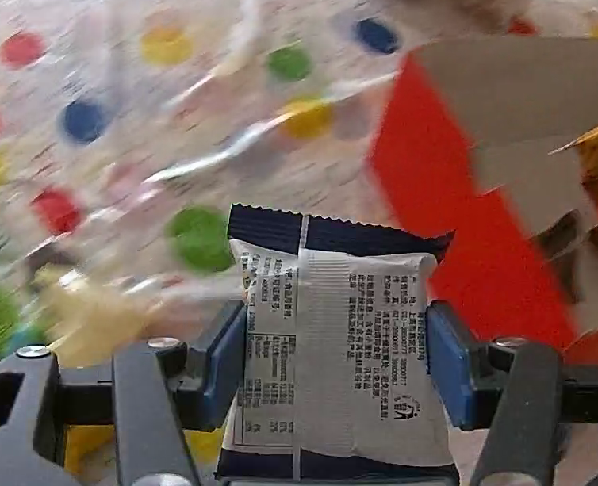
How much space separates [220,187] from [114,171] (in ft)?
0.25

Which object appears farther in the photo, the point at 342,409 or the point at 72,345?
the point at 72,345

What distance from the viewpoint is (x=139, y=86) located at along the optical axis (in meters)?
0.45

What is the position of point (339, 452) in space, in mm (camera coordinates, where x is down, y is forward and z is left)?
(49, 132, -9)

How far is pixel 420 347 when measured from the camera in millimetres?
139

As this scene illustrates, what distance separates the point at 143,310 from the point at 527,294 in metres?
0.20

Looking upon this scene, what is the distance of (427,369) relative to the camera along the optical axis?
137mm

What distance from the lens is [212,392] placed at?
0.352 feet

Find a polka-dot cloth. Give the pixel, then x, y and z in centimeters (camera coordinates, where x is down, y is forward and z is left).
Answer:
(90,89), at (-11.9, 44.5, 16.8)

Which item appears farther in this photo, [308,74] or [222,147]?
[308,74]

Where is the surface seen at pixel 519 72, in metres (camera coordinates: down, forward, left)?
(-0.126, 0.412, -0.166)

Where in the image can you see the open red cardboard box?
(447, 184)

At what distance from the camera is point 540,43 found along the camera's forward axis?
395mm

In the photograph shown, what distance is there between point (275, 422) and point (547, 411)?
74 mm

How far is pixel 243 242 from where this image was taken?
0.535ft

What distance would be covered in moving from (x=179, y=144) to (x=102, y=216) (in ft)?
0.27

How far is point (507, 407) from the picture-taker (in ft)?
0.27

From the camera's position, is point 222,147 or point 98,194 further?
point 222,147

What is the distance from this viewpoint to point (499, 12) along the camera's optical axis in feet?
1.79
